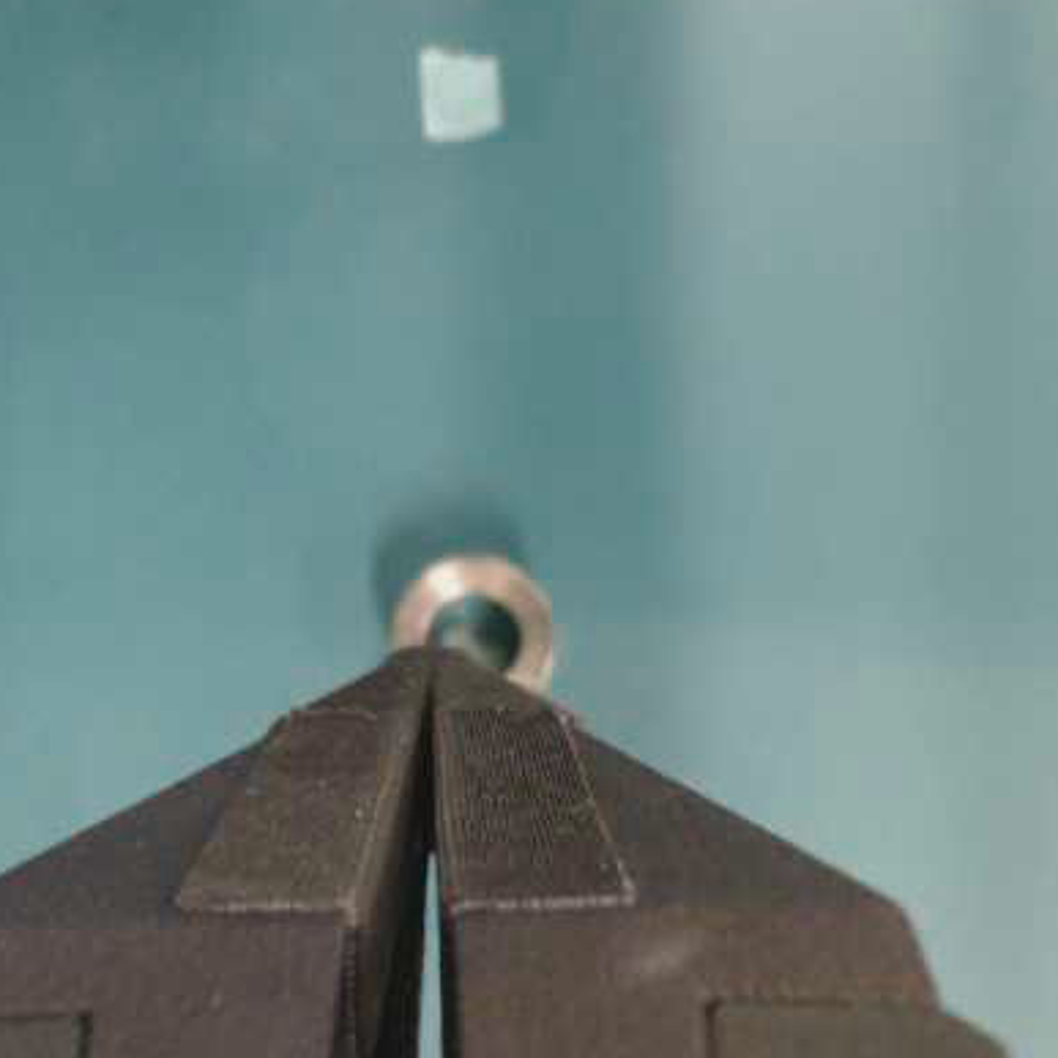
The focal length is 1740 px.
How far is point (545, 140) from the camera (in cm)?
25.9
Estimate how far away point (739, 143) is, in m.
0.258
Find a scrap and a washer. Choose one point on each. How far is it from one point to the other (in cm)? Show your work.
Scrap: pixel (460, 91), depth ≈ 25.9 cm
Washer: pixel (471, 616), depth ≈ 26.6 cm
Difference in the image plane ≈ 7.8 cm
Depth difference = 26.6 − 25.9 = 0.7 cm
Straight-line distance = √(difference in the image plane² + depth difference²) = √(7.8² + 0.7²) = 7.8 cm
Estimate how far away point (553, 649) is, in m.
0.263
